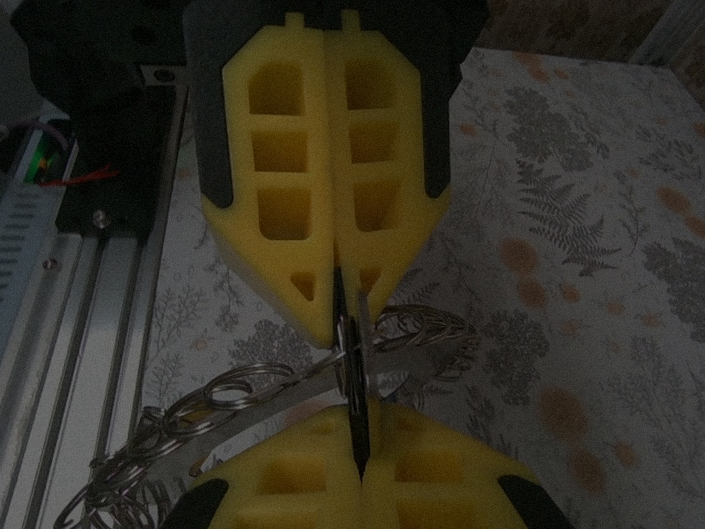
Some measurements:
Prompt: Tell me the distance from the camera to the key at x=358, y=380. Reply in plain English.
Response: From the viewpoint of this photo, the key at x=358, y=380 is 7.9 cm away.

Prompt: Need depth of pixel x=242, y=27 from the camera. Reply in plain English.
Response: The estimated depth of pixel x=242, y=27 from the camera is 8.0 cm.

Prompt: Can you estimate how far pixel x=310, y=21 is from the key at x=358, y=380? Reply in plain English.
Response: Going straight from the key at x=358, y=380 to pixel x=310, y=21 covers 6.9 cm.

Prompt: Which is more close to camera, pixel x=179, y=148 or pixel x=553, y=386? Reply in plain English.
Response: Between pixel x=179, y=148 and pixel x=553, y=386, the one closer to the camera is pixel x=553, y=386.

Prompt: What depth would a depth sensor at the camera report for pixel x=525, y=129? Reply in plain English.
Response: From where the picture was taken, pixel x=525, y=129 is about 52.2 cm away.

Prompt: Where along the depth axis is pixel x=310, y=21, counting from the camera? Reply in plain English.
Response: Along the camera's viewing axis, pixel x=310, y=21 is 8.3 cm out.

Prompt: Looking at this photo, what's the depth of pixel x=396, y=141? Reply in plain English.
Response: From the viewpoint of this photo, pixel x=396, y=141 is 8.9 cm away.

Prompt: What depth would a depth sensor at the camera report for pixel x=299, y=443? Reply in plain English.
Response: From the viewpoint of this photo, pixel x=299, y=443 is 7.3 cm away.

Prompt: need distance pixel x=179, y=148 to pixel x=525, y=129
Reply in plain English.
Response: The Euclidean distance from pixel x=179, y=148 to pixel x=525, y=129 measures 39.8 cm.

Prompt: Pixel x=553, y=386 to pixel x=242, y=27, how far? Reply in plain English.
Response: The straight-line distance between pixel x=553, y=386 and pixel x=242, y=27 is 34.9 cm.

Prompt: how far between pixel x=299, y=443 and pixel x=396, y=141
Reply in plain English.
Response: Measured in 3D, the distance from pixel x=299, y=443 to pixel x=396, y=141 is 6.1 cm.

